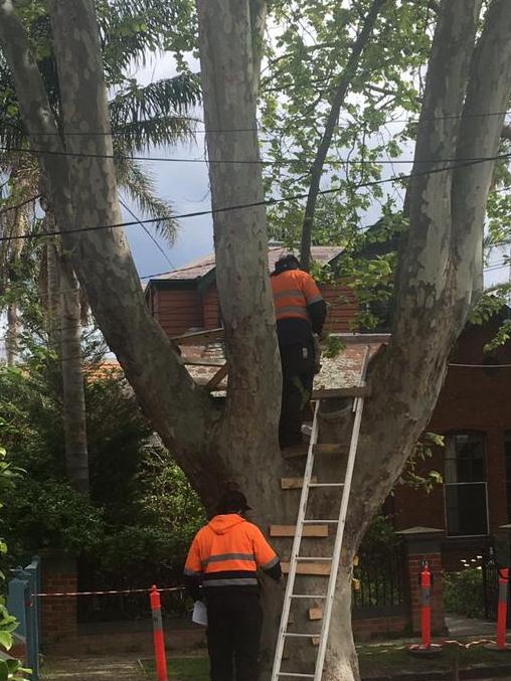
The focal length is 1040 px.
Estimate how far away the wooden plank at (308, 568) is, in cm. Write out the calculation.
Edges: (281, 568), (330, 569)
Physical span ≈ 38.4 cm
Span in pixels = √((330 − 281)² + (569 − 568)²) = 49 px
Distance = focal length × physical span ÷ span in pixels = 1040 × 38.4 ÷ 49 = 815.0 cm
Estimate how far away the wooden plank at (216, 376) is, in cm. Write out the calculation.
Edges: (227, 364), (207, 388)
Physical span ≈ 27.6 cm
Span in pixels = √((227 − 207)² + (388 − 364)²) = 31 px
Distance = focal length × physical span ÷ span in pixels = 1040 × 27.6 ÷ 31 = 925.9 cm
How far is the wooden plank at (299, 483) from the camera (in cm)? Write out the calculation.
Edges: (280, 483), (317, 482)
Physical span ≈ 30.0 cm
Span in pixels = √((317 − 280)² + (483 − 482)²) = 37 px
Distance = focal length × physical span ÷ span in pixels = 1040 × 30.0 ÷ 37 = 843.2 cm
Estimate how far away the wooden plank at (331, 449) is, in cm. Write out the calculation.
Edges: (315, 449), (344, 449)
Physical span ≈ 23.9 cm
Span in pixels = 344 − 315 = 29 px
Distance = focal length × physical span ÷ span in pixels = 1040 × 23.9 ÷ 29 = 857.1 cm
